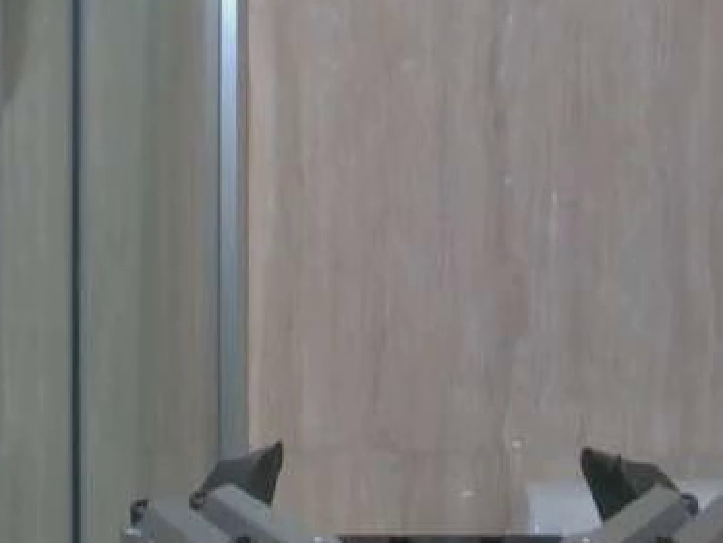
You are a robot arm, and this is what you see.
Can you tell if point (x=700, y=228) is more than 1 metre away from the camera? Nope.
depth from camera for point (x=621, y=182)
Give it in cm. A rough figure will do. 67 centimetres.
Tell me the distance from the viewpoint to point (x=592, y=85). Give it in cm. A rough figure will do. 67 centimetres.
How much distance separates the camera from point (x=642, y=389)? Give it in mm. 651 millimetres.
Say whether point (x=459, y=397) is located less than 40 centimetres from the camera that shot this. Nope.
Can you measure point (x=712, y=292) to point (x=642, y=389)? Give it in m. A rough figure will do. 0.11 metres.
